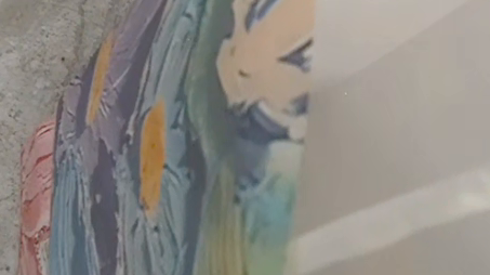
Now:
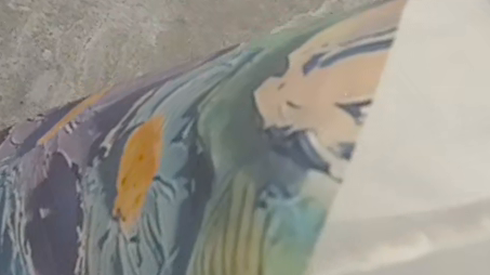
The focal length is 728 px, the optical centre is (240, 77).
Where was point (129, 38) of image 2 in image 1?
out of view
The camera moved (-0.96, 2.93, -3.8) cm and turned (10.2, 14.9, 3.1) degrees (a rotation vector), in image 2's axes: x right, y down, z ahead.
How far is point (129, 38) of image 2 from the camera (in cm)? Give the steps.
Match in image 1: out of view, so can't triangulate
Estimated depth: about 45.3 cm
